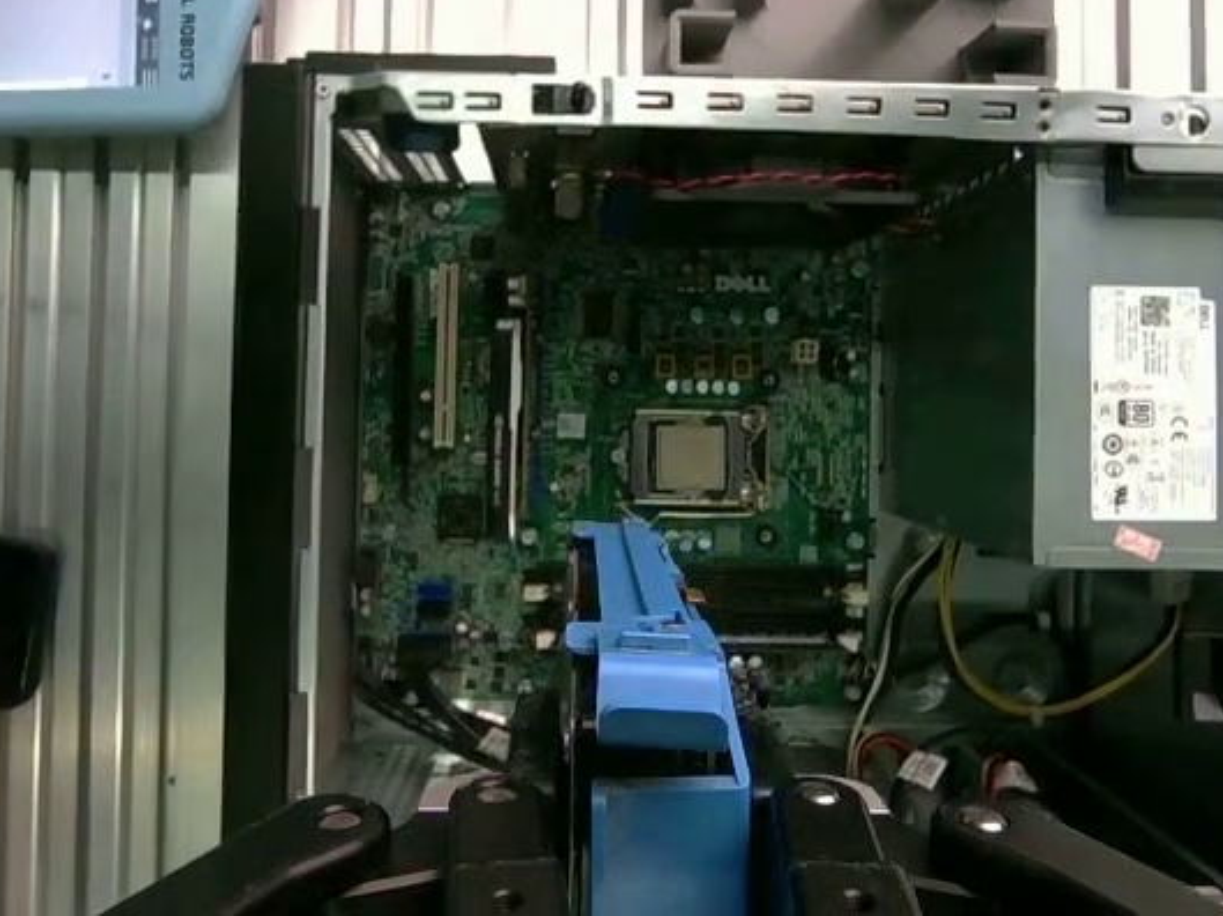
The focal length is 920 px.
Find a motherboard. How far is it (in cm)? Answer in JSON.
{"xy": [567, 378], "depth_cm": 43.9}
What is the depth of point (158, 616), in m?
0.452
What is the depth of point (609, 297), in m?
0.439
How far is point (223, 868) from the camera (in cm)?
9.6
